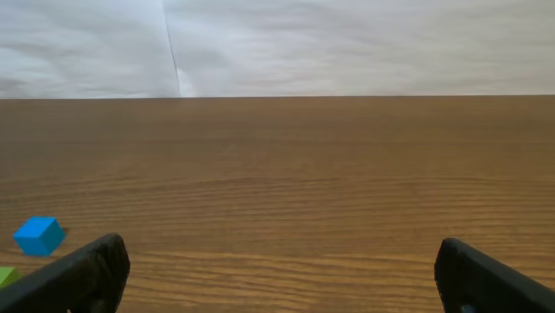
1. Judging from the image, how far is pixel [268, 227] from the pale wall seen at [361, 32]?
Just about 39.5 cm.
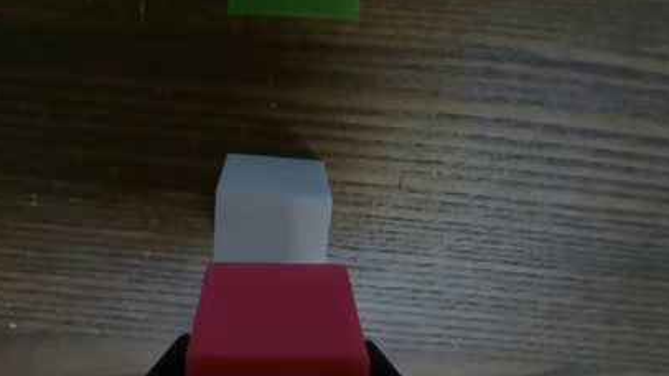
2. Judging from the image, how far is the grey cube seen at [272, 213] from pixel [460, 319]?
Just about 7.5 cm.
